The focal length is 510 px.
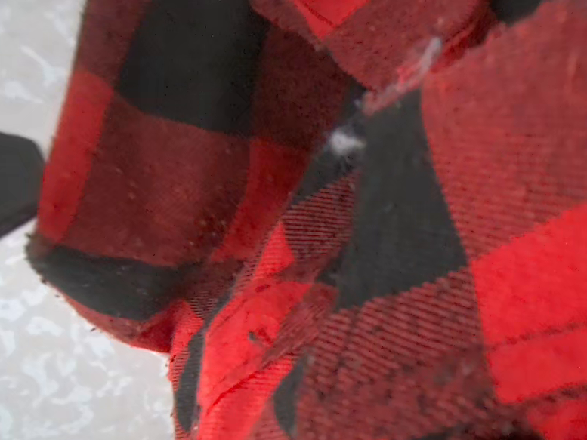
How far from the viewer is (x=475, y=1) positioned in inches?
4.35

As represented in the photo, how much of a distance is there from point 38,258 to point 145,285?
0.071ft

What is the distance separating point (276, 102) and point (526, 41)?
0.08 metres

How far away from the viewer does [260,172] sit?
136 mm

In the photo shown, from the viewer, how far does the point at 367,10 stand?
0.13 metres

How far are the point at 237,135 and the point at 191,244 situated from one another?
27 mm

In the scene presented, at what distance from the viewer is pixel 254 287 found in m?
0.12

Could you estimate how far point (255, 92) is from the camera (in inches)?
5.30

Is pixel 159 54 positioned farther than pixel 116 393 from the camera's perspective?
No

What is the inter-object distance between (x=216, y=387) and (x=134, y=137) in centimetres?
5.7

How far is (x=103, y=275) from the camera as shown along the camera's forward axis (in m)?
0.14

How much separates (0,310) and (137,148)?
0.666ft

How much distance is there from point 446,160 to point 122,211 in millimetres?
90

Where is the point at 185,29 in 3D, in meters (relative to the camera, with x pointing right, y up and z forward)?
(-0.022, 0.040, 0.136)

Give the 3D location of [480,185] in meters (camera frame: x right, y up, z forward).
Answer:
(0.023, 0.004, 0.060)

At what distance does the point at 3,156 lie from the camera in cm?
13.0

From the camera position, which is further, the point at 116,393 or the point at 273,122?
the point at 116,393

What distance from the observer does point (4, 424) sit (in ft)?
1.03

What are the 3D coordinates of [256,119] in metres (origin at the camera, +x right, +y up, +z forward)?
(-0.007, 0.022, 0.135)

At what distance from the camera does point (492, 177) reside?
5.9 cm
